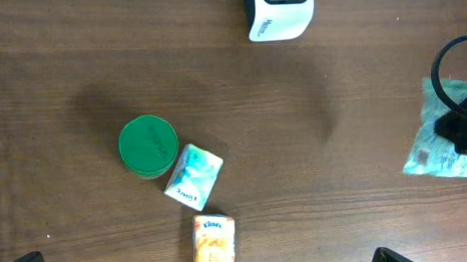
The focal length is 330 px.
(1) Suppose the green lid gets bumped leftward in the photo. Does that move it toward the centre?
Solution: no
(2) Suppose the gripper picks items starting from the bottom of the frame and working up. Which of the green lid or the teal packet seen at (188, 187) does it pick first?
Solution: the teal packet
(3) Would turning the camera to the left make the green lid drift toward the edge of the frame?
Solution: no
